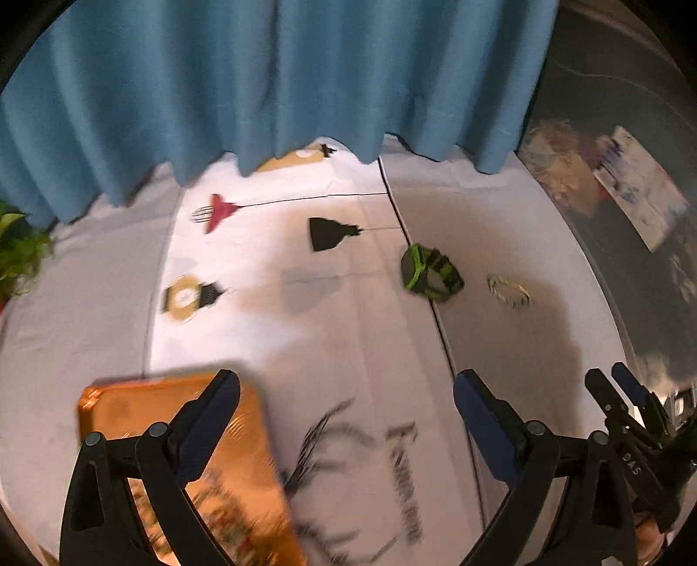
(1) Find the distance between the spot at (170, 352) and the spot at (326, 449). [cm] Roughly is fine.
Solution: 19
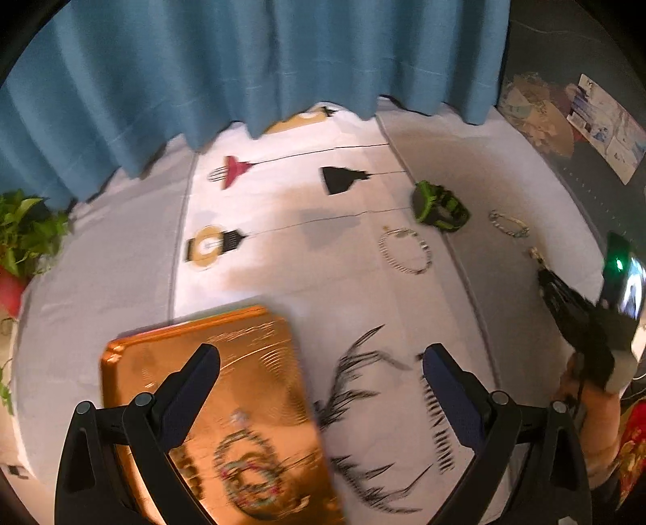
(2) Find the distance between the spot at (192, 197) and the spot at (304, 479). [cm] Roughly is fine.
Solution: 37
